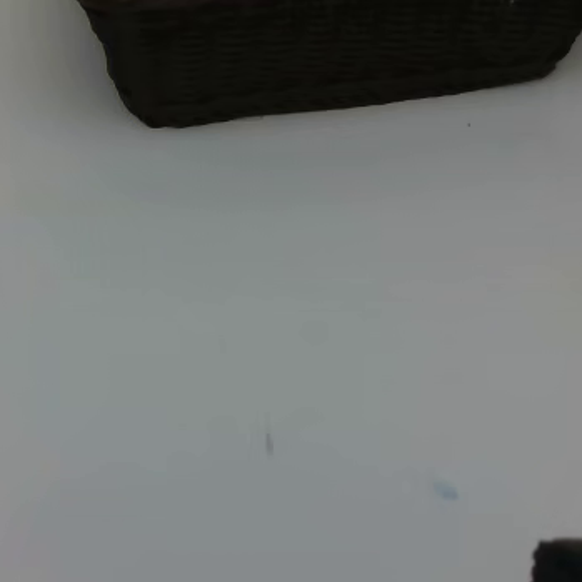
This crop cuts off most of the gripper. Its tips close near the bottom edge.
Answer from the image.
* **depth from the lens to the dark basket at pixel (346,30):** 44.9 cm
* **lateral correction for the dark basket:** right
